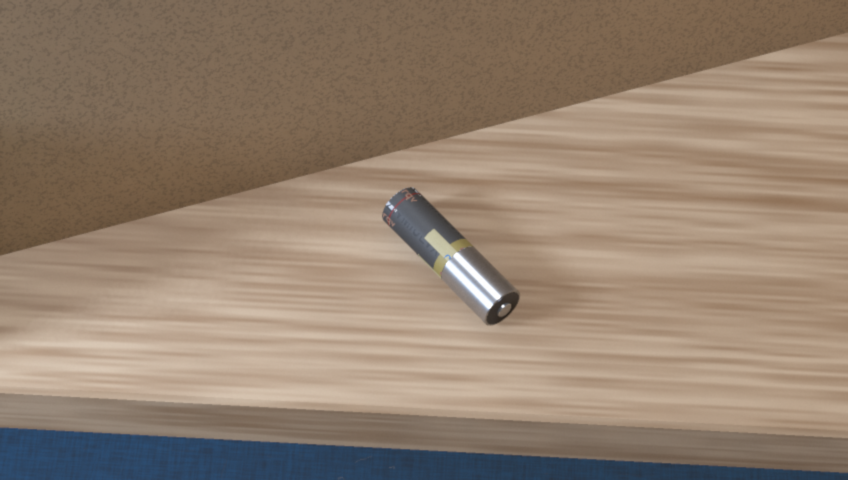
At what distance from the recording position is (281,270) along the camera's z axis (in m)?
0.873

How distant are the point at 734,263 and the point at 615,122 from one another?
0.085m

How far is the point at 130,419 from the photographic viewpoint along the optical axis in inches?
33.53

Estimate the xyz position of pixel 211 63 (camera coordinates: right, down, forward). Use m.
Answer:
(-0.080, -0.067, 0.827)

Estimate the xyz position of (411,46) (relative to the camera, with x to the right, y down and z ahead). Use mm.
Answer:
(-5, -76, 858)

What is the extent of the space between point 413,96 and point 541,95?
0.060m

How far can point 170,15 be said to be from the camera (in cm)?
79.9

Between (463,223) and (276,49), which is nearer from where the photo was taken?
(276,49)

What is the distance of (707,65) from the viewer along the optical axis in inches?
36.78

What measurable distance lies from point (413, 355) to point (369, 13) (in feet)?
0.438

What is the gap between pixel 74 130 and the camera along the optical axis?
32.73 inches

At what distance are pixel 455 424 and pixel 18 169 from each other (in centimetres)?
19.4

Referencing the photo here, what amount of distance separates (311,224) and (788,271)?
19.3cm

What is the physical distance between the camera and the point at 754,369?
0.848 m

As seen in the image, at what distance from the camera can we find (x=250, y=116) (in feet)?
2.820

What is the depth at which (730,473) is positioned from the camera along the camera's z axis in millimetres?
1654

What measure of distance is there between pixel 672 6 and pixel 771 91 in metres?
0.067

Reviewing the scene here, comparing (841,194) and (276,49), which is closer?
(276,49)

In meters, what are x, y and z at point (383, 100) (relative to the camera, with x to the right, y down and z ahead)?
(-0.016, -0.056, 0.879)

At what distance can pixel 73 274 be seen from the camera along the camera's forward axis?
2.859 ft
